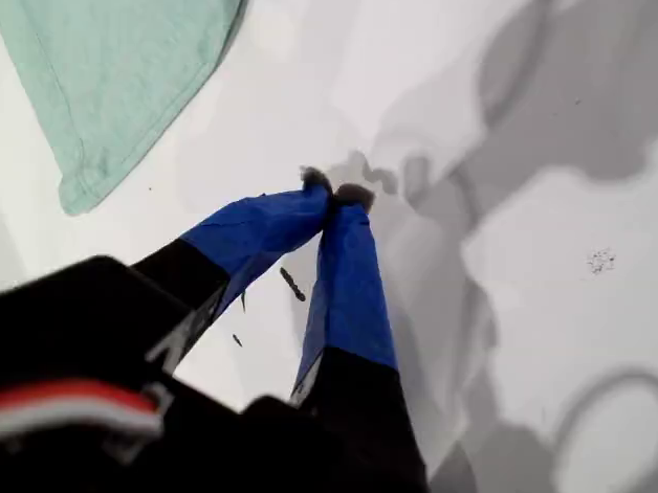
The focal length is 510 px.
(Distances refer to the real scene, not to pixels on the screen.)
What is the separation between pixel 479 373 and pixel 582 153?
101 mm

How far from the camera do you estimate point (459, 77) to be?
18.3 cm

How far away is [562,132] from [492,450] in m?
0.143

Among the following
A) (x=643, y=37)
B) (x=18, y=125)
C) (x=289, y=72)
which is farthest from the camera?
(x=18, y=125)

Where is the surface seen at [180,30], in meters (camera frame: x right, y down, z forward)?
(-0.065, -0.095, 0.229)

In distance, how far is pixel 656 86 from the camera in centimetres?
15.7

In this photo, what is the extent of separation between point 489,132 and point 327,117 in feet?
0.215

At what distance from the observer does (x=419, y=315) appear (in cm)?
22.8

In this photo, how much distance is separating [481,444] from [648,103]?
0.513 ft

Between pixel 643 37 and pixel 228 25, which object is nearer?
pixel 643 37

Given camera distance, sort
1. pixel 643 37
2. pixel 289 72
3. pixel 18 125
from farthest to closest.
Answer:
pixel 18 125 > pixel 289 72 > pixel 643 37

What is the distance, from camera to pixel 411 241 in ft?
0.711

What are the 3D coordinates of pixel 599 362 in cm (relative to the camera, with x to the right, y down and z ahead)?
(10.2, 4.4, 19.5)

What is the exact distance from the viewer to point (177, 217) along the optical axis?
0.923ft

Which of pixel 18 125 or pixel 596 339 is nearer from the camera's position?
pixel 596 339

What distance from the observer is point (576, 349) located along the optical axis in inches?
7.76

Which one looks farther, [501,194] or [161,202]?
[161,202]

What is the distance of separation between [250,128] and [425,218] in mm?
90

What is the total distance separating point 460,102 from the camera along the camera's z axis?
186mm

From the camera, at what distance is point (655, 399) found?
18.9cm

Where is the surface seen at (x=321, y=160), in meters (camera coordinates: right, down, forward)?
(-0.003, -0.037, 0.222)

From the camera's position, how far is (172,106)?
25.2 centimetres

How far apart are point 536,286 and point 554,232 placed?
0.023m
